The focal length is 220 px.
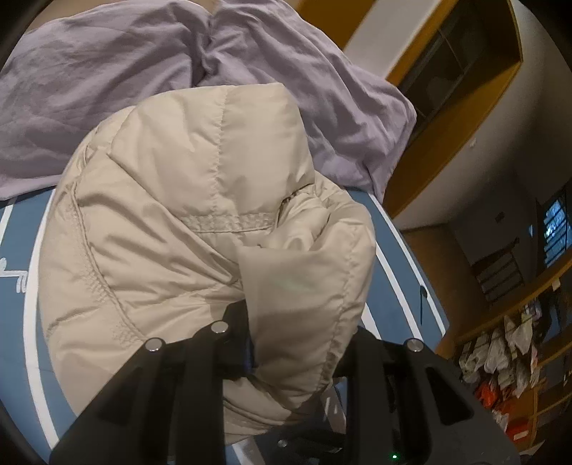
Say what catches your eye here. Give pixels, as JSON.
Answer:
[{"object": "beige puffer jacket", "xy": [200, 222]}]

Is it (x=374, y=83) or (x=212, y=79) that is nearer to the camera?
(x=212, y=79)

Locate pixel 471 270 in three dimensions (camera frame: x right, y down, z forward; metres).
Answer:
(3.016, 0.613, 2.554)

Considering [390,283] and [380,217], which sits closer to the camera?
[390,283]

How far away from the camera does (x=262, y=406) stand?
0.07 meters

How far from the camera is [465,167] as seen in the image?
1.27 metres

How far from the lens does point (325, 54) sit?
30.4 cm

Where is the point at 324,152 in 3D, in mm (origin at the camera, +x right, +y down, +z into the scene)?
(85, -170, 439)

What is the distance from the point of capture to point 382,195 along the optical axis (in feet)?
2.15

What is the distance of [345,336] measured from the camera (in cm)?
7.1

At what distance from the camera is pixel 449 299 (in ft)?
5.80

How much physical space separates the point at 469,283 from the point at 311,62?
3.40 m

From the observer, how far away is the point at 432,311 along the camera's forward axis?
1.387ft

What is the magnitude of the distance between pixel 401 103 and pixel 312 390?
622 mm

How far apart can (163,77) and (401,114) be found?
0.55 metres

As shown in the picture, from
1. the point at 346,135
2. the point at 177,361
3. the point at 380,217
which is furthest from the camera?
the point at 380,217

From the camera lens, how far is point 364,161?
1.688ft

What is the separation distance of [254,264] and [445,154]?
1.52 metres
